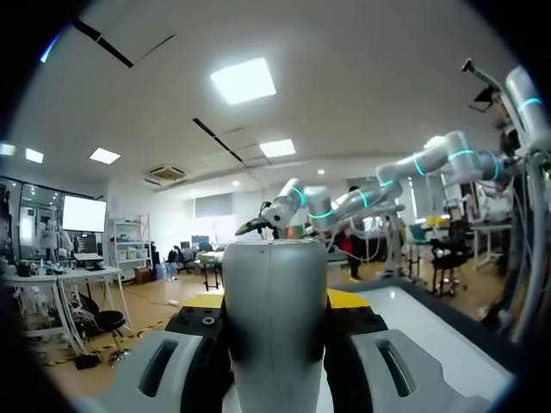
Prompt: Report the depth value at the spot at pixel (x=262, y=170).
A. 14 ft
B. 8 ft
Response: A

